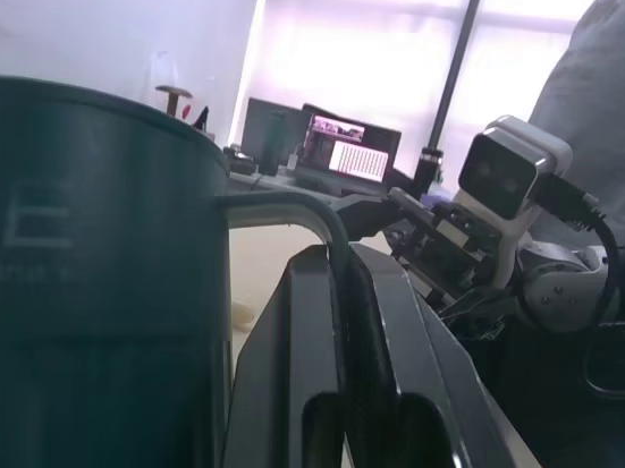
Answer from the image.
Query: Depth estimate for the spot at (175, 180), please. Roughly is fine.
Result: 89 millimeters
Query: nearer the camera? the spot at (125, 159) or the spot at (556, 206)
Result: The spot at (125, 159)
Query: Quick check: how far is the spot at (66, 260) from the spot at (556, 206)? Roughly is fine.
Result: 251 millimeters
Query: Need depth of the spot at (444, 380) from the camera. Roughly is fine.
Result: 61 millimeters
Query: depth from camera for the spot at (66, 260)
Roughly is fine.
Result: 75 millimeters
